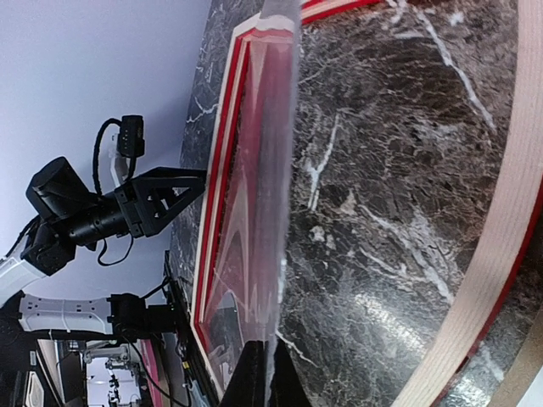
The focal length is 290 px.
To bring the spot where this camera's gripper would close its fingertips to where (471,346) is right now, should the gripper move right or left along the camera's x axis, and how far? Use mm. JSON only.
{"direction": "right", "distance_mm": 87}

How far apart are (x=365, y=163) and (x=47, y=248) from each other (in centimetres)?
38.6

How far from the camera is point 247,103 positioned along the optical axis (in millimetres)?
311

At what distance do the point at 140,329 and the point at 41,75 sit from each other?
57.8 centimetres

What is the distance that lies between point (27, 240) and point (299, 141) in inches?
15.71

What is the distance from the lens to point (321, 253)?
195mm

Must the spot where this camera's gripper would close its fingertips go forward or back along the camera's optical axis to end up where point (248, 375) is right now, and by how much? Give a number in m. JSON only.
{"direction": "back", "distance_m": 0.026}

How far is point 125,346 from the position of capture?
1.252m

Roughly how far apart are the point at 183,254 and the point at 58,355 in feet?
2.623

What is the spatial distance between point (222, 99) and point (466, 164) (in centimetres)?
28.0

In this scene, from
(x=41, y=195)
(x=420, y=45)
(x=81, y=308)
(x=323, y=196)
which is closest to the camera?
(x=420, y=45)

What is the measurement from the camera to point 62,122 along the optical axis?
0.518m

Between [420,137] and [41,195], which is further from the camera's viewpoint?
[41,195]

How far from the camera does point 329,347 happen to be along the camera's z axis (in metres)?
0.179

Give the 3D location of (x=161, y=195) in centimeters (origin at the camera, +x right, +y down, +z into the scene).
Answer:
(-12.2, -1.1, 33.4)

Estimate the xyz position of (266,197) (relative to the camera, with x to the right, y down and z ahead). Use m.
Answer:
(0.003, -0.006, 0.259)

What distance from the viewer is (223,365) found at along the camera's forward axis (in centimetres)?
33.3

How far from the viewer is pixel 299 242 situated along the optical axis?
21.9 centimetres

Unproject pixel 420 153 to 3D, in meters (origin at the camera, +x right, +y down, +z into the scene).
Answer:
(0.078, -0.026, 0.129)

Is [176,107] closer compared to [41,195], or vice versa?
[41,195]

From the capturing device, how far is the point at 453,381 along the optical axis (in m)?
0.096

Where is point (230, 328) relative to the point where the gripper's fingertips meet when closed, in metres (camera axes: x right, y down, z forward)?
(-0.039, 0.091, 0.220)

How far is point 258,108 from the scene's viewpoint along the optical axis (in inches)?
11.22

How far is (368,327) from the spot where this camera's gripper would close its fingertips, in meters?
0.086

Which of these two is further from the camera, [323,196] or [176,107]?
[176,107]

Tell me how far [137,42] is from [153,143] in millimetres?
238

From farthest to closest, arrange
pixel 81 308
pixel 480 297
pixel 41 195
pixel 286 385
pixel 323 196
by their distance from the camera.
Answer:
pixel 81 308, pixel 41 195, pixel 323 196, pixel 480 297, pixel 286 385
